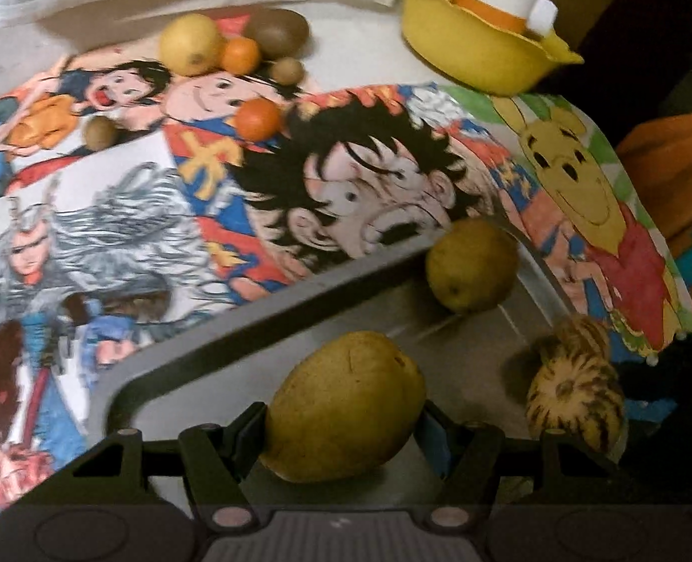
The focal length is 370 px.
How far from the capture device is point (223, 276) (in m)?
0.20

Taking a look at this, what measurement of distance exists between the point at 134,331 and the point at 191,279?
0.04 m

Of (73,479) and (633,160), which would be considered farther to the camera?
(633,160)

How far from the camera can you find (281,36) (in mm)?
273

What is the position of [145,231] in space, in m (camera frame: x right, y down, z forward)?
(-0.118, -0.032, 0.195)

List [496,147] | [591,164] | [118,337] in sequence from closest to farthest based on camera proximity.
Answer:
[118,337] → [496,147] → [591,164]

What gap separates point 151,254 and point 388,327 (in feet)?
0.47

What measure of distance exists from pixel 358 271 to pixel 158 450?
0.471 feet

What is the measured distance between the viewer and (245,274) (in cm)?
20.1

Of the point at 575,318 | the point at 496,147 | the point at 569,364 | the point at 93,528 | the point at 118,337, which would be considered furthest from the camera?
the point at 496,147

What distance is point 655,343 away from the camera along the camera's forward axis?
0.28m

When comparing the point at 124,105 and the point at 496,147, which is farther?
the point at 496,147

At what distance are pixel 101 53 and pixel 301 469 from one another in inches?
15.34

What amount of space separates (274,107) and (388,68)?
170mm

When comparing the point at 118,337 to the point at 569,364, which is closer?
the point at 569,364

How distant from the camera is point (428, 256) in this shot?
20.8 centimetres

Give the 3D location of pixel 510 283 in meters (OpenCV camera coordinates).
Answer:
(0.093, 0.000, 0.195)

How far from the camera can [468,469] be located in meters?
0.07

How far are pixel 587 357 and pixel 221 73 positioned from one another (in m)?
0.34

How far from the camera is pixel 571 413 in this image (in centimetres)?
12.2

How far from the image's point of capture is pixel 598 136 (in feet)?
1.28

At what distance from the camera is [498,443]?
89 mm

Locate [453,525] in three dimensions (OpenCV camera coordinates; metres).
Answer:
(0.019, 0.041, 0.051)
